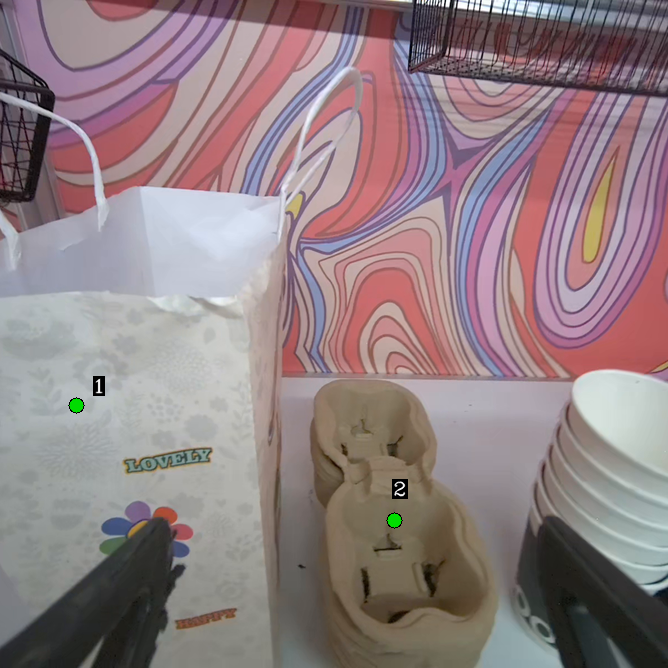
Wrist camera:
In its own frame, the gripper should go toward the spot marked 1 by 97 mm left and 6 mm up.
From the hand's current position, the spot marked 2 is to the right.
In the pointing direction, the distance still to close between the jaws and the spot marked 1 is 44 mm.
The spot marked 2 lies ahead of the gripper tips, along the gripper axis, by 129 mm.
